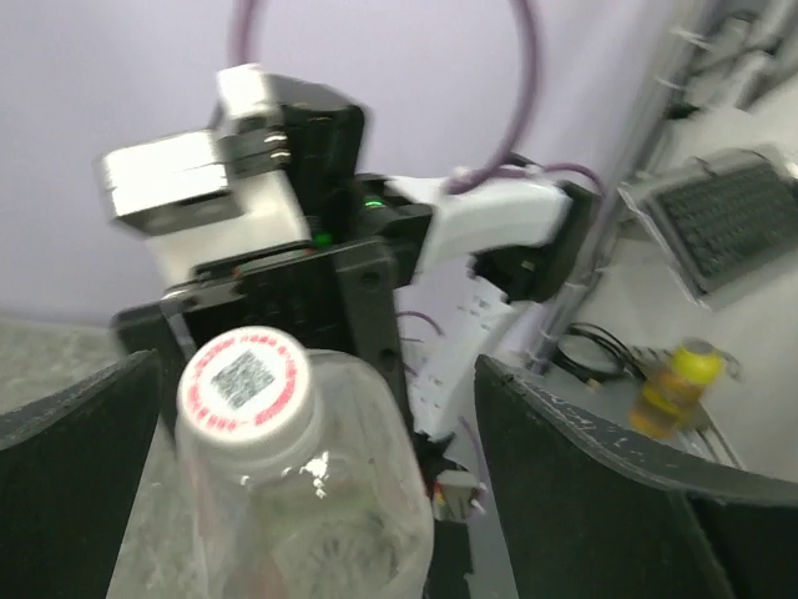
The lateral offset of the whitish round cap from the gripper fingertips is 12 mm to the left.
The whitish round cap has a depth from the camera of 110 mm.
